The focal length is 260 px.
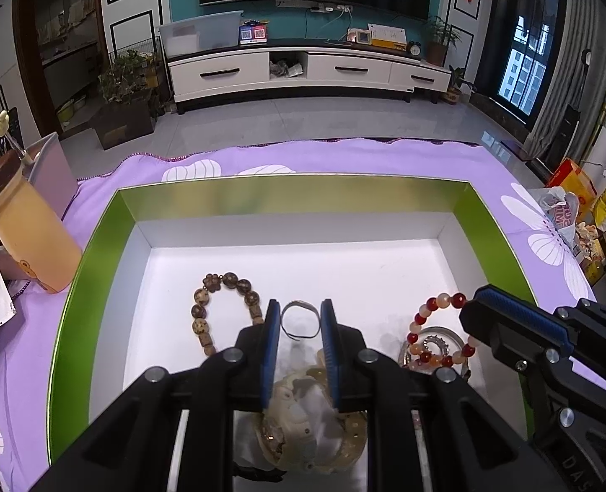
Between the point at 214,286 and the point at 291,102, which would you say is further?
the point at 291,102

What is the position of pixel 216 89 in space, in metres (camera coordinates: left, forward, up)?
(0.526, 1.297, 0.953)

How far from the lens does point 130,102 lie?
1.06m

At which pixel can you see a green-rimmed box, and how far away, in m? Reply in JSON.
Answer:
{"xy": [93, 245], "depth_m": 0.123}

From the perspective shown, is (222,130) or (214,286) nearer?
(214,286)

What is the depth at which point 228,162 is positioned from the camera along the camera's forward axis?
0.29m

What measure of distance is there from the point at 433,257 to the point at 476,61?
2781mm

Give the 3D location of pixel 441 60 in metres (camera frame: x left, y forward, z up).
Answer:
(-1.181, 1.507, 1.550)

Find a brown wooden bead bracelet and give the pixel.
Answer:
[223,311]

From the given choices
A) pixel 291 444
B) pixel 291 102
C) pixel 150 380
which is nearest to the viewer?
pixel 150 380

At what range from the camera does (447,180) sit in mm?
169

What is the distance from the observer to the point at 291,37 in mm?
1370

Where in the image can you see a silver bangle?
(441,336)

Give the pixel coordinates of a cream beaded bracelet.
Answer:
(311, 432)

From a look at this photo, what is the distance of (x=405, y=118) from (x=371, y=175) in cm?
165.2

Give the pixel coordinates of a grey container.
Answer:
(47, 172)

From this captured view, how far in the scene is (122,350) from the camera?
0.14 meters

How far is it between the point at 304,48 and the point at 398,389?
66.47 inches

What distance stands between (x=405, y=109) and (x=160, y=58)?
172.4 centimetres

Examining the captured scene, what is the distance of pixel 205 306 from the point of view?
7.02 inches

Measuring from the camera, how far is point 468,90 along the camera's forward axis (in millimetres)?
1839

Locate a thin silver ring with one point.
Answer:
(299,321)

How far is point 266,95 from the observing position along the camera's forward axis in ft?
4.74
